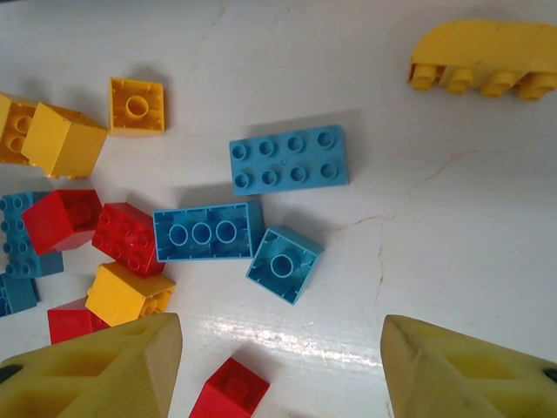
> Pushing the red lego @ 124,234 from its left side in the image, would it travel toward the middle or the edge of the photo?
the middle
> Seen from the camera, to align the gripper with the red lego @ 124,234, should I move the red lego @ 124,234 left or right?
right
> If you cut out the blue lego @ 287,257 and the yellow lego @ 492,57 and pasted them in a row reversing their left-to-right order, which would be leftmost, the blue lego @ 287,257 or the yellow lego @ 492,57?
the yellow lego
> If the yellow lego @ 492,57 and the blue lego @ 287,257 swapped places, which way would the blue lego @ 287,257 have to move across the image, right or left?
right
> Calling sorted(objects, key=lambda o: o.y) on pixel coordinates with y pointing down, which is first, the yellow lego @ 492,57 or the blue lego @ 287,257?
the yellow lego
